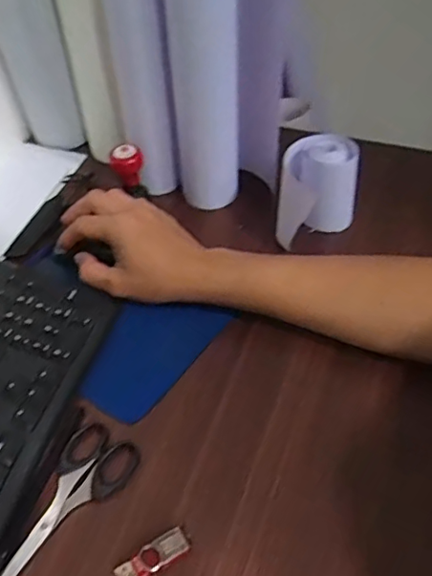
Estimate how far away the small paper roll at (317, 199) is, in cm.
57.3
